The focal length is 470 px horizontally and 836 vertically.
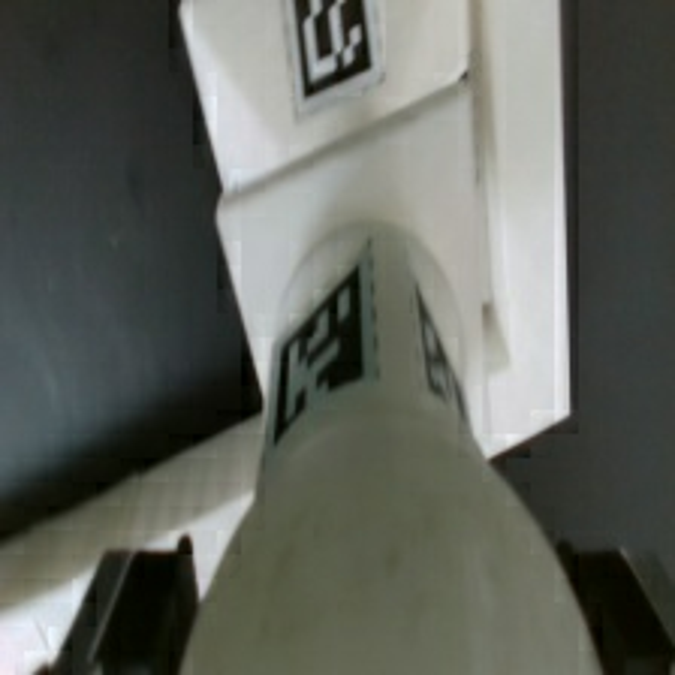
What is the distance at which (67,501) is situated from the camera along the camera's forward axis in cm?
20.5

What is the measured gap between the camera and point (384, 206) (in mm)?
140

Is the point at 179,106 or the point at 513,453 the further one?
the point at 513,453

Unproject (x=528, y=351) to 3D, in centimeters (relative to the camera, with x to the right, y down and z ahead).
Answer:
(6.6, 0.4, 16.8)

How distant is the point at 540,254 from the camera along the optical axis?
0.519 feet

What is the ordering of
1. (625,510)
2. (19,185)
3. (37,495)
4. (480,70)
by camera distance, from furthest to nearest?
(625,510) → (37,495) → (19,185) → (480,70)

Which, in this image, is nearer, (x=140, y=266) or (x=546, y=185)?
(x=546, y=185)

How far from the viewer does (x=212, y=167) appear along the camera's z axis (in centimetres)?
17.3

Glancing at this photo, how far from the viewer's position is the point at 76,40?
0.16 metres

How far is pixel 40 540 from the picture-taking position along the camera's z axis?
7.85 inches

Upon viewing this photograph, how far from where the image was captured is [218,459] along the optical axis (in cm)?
19.1

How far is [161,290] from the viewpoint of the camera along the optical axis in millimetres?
183

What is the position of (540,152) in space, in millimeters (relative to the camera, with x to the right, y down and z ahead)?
(62, -32, 149)

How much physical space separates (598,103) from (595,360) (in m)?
0.06

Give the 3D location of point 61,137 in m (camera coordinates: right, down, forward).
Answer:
(-0.098, -0.038, 0.167)

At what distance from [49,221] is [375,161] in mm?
122

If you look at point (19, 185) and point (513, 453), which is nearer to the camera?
point (19, 185)

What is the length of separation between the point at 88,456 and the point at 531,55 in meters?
0.19

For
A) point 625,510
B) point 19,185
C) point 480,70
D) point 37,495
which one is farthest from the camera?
point 625,510

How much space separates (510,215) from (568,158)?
0.04 metres

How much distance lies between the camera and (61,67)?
16.1 cm

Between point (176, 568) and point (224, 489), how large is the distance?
8.9cm

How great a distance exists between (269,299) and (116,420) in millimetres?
90
